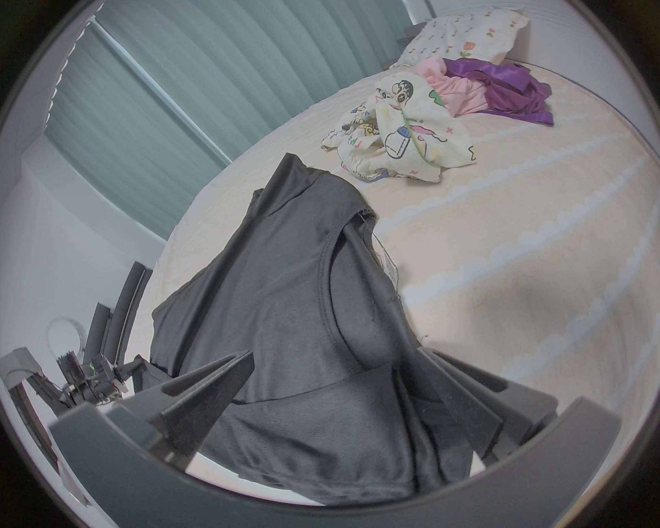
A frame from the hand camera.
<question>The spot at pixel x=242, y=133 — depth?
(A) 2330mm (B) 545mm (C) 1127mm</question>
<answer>C</answer>
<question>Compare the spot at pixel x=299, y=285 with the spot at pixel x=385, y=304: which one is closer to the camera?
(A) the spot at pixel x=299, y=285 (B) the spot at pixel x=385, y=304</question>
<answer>B</answer>
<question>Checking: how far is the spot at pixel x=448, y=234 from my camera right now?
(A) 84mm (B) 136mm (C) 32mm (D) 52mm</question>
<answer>B</answer>
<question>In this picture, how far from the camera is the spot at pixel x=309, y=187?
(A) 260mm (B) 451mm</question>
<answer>A</answer>
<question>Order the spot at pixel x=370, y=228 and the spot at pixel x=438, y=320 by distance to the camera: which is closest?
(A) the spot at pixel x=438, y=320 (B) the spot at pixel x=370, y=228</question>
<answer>A</answer>
